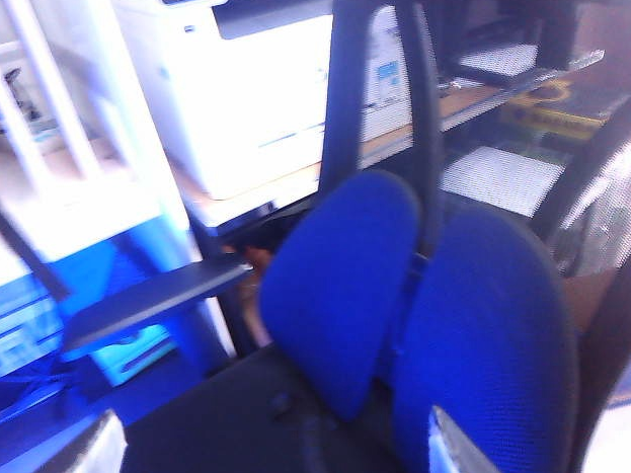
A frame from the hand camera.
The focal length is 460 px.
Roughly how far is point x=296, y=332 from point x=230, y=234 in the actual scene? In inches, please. Just about 7.3 in.
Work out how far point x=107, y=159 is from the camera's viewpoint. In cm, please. Its depth is about 76.2 cm.
